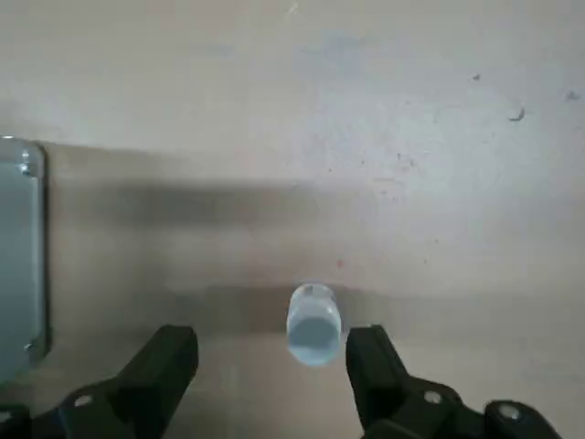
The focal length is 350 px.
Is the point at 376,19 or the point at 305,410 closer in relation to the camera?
the point at 376,19

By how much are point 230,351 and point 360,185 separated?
0.486 ft

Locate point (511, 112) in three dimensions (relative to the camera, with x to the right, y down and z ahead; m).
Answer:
(0.139, -0.071, 0.225)

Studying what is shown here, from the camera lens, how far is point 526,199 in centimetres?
23.1

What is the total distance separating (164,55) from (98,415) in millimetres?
216

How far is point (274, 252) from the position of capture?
0.242 m

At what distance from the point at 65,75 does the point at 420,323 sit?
0.292 metres

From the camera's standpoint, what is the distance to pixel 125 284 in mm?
248

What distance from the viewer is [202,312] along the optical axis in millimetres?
249

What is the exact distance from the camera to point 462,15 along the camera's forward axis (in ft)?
0.718

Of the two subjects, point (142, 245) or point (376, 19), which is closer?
point (376, 19)

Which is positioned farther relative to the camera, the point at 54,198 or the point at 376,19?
the point at 54,198

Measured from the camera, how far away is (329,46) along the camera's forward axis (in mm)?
224

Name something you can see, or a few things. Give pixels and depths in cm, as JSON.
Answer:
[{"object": "small medicine bottle", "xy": [313, 326], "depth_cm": 18.7}]

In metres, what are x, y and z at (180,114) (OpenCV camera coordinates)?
(-0.076, -0.072, 0.233)

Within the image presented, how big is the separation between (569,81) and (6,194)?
356 mm

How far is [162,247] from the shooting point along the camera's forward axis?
244 mm

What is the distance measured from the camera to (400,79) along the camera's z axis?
225 mm
